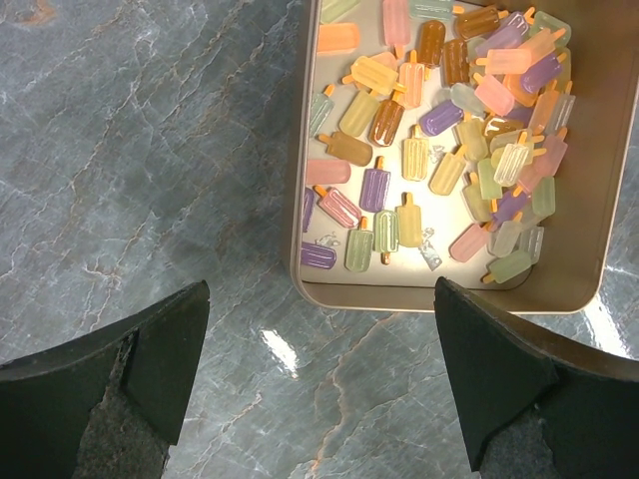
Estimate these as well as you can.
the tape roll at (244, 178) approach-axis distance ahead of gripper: Can't see any tape roll
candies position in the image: (429, 150)
